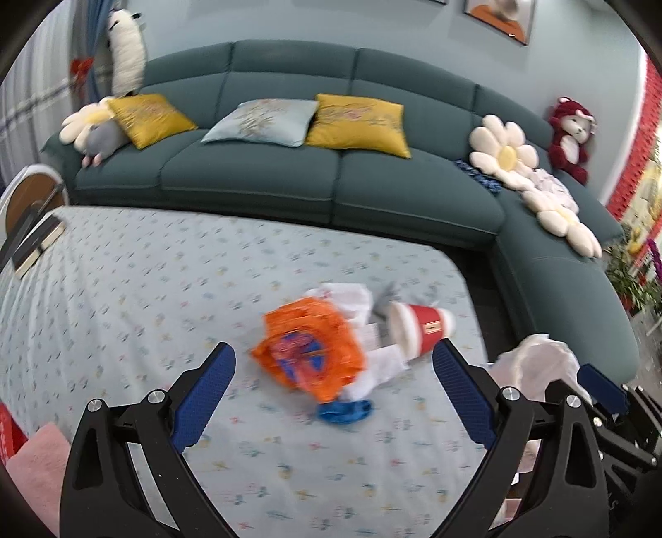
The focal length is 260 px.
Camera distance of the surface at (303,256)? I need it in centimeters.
about 45.1 cm
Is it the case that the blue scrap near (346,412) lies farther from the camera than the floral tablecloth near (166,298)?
no
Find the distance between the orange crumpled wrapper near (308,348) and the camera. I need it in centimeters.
about 27.9 cm
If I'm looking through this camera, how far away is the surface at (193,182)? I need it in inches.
about 31.8 in
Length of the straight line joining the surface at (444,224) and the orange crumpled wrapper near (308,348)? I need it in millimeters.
about 786 mm
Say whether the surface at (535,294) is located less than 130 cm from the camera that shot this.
yes
